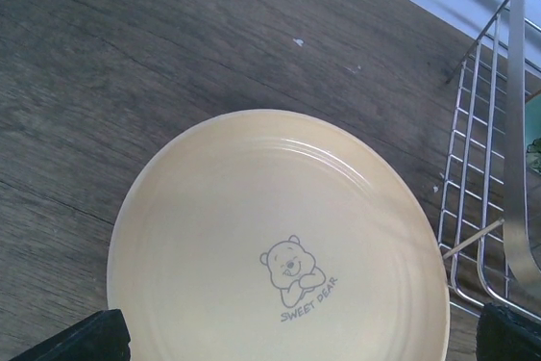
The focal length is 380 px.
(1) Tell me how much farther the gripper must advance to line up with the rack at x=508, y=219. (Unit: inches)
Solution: 3.9 inches
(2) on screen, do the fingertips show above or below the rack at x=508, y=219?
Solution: Below
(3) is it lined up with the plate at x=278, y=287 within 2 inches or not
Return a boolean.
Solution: False
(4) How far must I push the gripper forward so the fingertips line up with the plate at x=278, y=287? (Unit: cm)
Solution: 10.5 centimetres
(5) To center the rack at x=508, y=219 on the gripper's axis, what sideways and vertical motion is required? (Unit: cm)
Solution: 10.7 centimetres right, 2.2 centimetres down
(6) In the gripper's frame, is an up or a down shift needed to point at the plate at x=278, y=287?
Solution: Down
